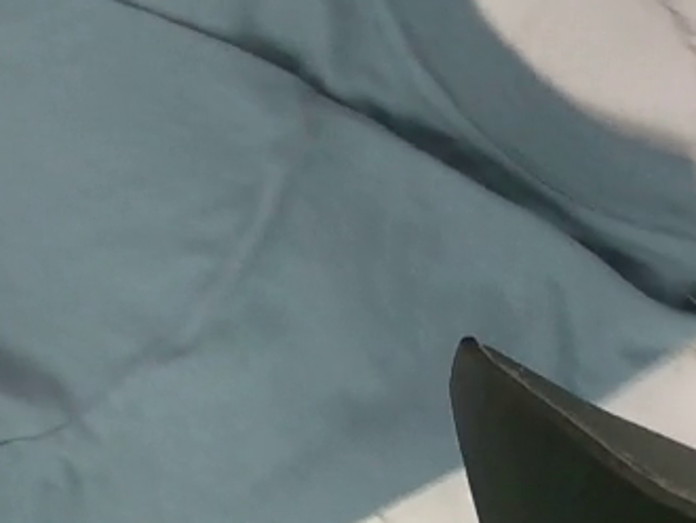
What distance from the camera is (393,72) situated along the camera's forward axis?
0.848 ft

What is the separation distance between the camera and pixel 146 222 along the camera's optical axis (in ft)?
0.997

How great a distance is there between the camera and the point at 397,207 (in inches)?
10.48

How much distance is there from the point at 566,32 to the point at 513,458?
0.152 meters

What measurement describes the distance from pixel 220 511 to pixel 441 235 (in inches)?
5.55

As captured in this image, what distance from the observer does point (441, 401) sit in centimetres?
27.3

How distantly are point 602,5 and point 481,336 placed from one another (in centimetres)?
10.1

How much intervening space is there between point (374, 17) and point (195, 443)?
170mm

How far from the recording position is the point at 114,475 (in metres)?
0.333

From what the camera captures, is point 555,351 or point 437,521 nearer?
point 555,351

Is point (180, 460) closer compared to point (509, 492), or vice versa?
point (509, 492)

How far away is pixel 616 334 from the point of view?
24.9cm

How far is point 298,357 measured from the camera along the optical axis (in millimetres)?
290

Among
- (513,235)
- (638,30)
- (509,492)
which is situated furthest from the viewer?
(513,235)

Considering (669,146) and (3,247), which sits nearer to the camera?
(669,146)

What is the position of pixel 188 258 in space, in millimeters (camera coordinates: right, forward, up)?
(-59, 300, 1)

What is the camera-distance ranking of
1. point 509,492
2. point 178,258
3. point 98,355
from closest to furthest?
point 509,492
point 178,258
point 98,355

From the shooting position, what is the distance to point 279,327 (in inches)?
11.45

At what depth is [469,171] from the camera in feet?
0.843

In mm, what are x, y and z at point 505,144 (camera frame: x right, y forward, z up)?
(45, 250, 34)

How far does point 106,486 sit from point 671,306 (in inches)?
8.91

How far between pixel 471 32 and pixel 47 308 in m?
0.201

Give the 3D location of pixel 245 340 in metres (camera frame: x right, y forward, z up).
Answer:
(-0.037, 0.297, -0.029)
